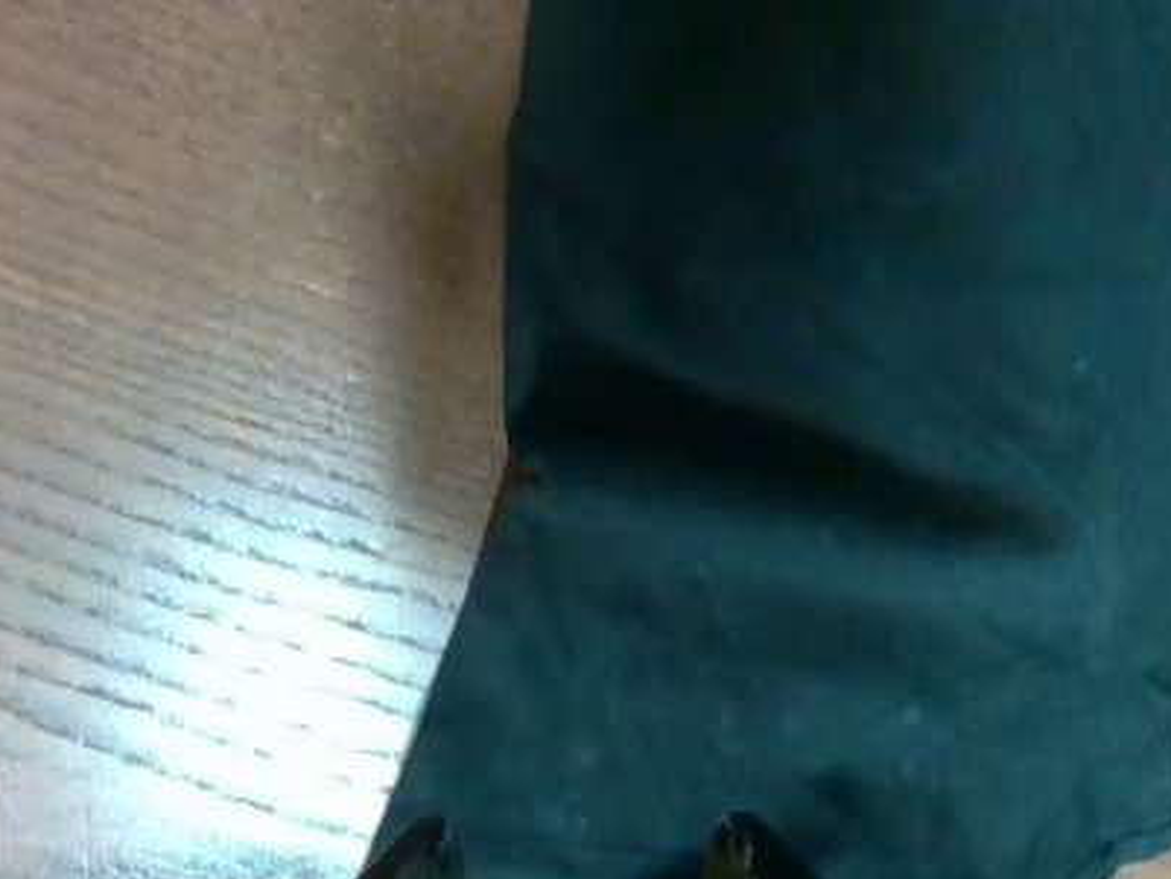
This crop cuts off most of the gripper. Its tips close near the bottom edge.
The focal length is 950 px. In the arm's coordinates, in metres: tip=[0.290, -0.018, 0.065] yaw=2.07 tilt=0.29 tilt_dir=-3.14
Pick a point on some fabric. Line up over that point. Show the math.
Fabric: pixel (1000, 559)
Where the gripper would land: (523, 629)
Offset right in the image ≈ 0.089 m
Offset up in the image ≈ 0.012 m
Image right, in the arm's axes = (cos(yaw), sin(yaw)) = (cos(2.07), sin(2.07)) = (-0.479, 0.878)
Image up, in the arm's axes = (-sin(yaw), cos(yaw)) = (-0.878, -0.479)
Move = offset right × image right + offset up × image up = 0.089 × (-0.479, 0.878) + 0.012 × (-0.878, -0.479) = (-0.053, 0.072) m
New position = tip + move = (0.290, -0.018) + (-0.053, 0.072) = (0.237, 0.054) m
Length of the move = √((-0.053)² + 0.072²) = 0.089 m
Already lined up (within 0.02 m)? 0.089 ≥ 0.02, so no
